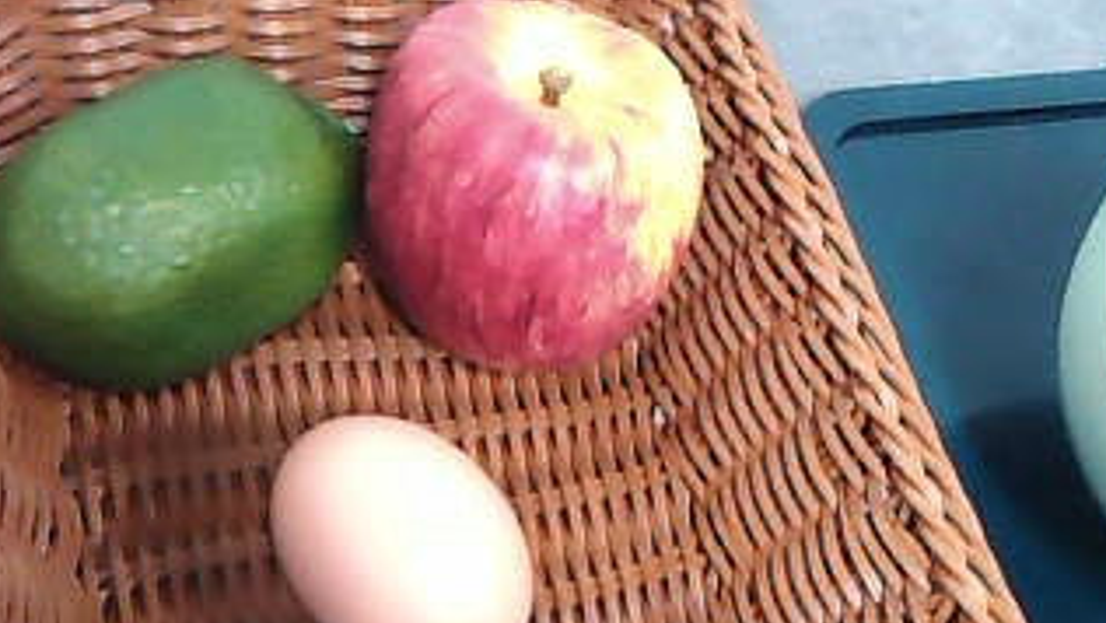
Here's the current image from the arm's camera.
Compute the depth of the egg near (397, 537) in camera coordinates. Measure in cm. The depth of the egg near (397, 537) is 29.3 centimeters.
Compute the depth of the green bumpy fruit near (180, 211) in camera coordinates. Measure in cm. The depth of the green bumpy fruit near (180, 211) is 30.3 centimeters.
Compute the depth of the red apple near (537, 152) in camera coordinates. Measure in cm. The depth of the red apple near (537, 152) is 30.9 centimeters.
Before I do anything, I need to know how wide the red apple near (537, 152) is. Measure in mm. A gripper closing on the red apple near (537, 152) needs an opening of about 68 millimeters.
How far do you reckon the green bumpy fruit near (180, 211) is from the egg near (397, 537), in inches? The real-world distance between the green bumpy fruit near (180, 211) and the egg near (397, 537) is approximately 3.0 inches.
